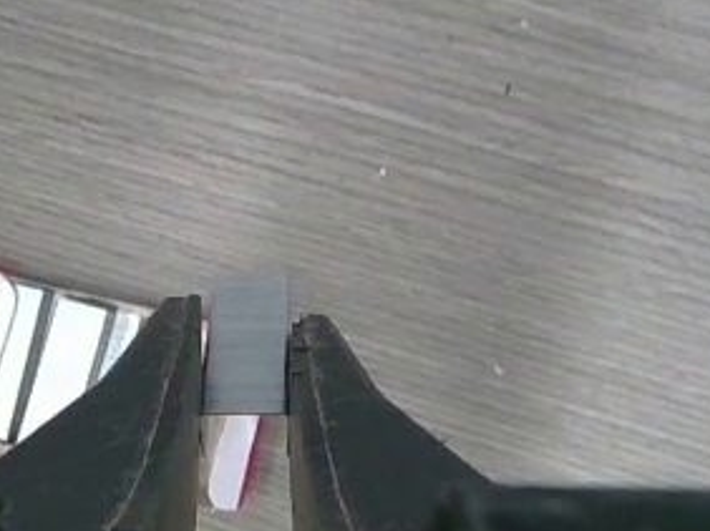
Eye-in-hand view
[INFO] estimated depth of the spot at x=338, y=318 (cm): 23.3
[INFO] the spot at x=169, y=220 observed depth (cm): 23.3
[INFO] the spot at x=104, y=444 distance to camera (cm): 9.1
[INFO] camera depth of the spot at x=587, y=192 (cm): 23.6
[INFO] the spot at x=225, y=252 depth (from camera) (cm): 23.3
